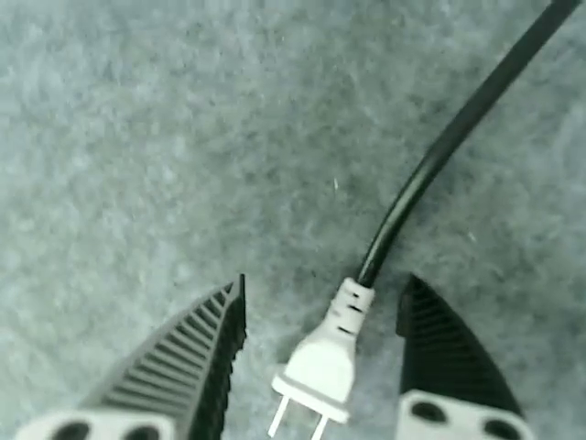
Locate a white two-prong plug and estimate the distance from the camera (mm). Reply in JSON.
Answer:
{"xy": [320, 368], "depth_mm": 115}

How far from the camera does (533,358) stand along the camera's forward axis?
118 mm

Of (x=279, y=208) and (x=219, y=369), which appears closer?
(x=219, y=369)

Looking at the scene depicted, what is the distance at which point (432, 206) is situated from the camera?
119 mm

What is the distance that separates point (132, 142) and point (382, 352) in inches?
4.00

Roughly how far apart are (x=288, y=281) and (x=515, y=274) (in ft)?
0.213

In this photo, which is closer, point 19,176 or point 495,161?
point 495,161

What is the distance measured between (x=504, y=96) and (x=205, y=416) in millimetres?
109

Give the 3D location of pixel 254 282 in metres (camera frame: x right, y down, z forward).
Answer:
(-0.012, 0.020, 0.130)

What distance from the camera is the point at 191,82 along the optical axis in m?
0.127

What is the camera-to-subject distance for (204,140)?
0.128 m

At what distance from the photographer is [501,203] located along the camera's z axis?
0.380 feet

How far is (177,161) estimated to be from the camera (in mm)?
130

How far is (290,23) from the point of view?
4.74 inches

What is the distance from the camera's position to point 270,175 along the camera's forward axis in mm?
126

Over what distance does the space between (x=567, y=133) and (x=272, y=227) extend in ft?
0.281

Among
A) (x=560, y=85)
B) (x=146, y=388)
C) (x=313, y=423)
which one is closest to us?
(x=146, y=388)

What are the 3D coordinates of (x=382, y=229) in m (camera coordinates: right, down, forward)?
(0.026, 0.003, 0.116)
